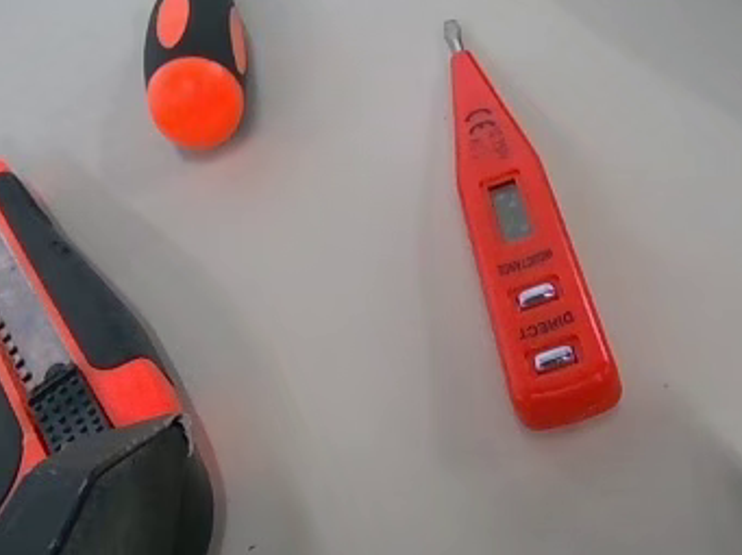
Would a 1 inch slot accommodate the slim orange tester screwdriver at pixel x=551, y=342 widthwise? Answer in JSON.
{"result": true}
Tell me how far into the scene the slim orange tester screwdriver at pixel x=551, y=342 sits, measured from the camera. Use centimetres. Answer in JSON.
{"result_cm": 13.1}
